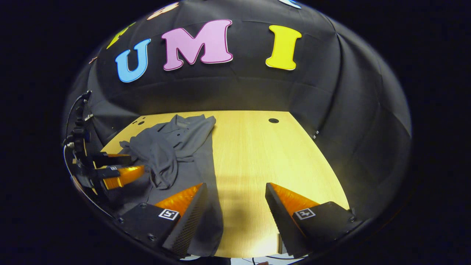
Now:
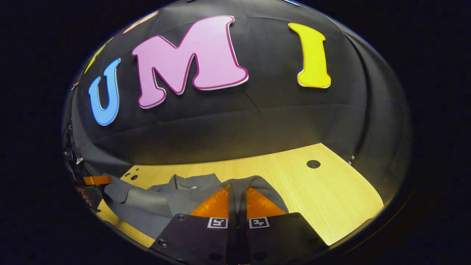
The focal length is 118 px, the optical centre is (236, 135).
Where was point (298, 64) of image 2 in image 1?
[269, 52]
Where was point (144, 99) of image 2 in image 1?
[167, 65]
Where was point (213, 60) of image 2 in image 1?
[214, 47]
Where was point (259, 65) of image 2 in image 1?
[241, 52]
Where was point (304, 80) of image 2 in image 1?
[270, 63]
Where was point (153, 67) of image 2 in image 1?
[177, 48]
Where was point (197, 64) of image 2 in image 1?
[204, 49]
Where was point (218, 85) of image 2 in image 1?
[215, 61]
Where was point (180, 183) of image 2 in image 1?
[179, 120]
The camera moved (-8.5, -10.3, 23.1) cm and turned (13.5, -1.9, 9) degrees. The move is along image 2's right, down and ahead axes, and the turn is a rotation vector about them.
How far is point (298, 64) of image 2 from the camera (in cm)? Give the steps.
Same point in image 1: (269, 52)
Lens distortion: too large to triangulate
Estimated depth: about 26.1 cm
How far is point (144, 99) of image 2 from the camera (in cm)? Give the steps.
Same point in image 1: (167, 65)
Lens distortion: too large to triangulate
Estimated depth: about 29.0 cm
